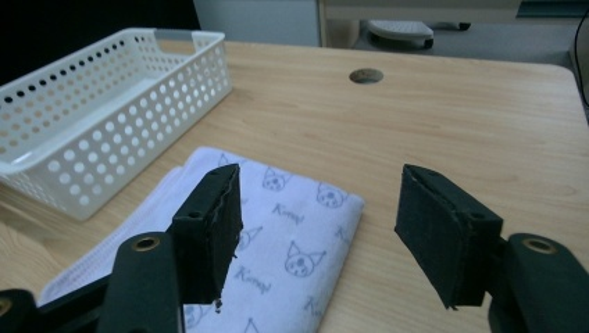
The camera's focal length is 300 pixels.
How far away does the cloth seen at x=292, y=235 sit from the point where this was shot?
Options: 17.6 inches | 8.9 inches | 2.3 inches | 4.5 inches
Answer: 8.9 inches
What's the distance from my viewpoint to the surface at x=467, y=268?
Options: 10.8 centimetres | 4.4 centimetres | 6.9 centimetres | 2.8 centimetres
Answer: 6.9 centimetres
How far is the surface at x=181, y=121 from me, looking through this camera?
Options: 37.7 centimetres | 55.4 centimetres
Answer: 37.7 centimetres
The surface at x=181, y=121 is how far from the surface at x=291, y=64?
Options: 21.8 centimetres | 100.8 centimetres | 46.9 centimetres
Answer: 21.8 centimetres
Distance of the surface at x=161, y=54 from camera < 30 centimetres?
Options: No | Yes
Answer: No
